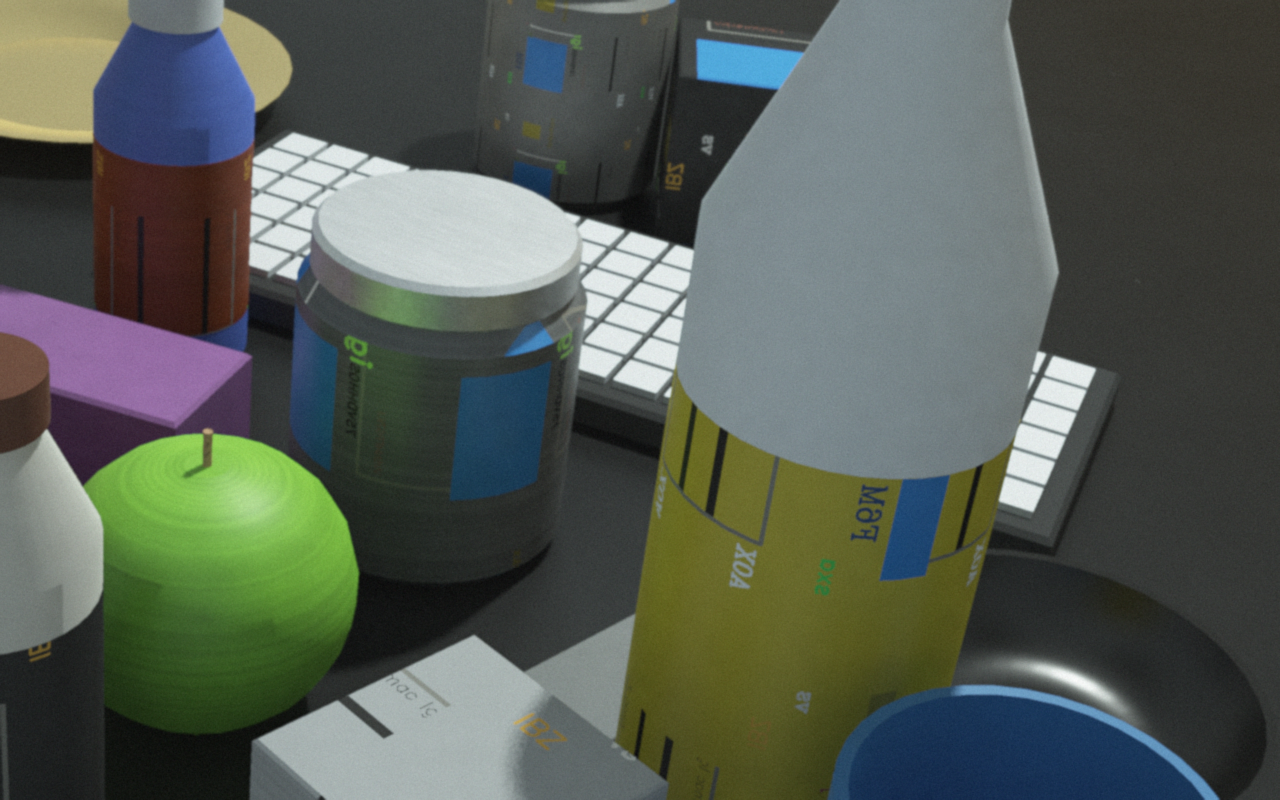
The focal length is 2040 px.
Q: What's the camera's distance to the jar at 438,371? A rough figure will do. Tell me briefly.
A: Looks like 57 cm.
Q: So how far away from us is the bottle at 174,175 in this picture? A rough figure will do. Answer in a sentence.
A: It's about 66 cm away.
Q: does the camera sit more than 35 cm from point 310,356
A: yes
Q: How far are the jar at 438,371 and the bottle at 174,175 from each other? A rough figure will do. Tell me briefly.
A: Looks like 15 cm.
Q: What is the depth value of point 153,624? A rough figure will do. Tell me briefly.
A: Maybe 50 cm.
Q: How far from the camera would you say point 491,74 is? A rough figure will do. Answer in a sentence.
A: I'd estimate 84 cm.
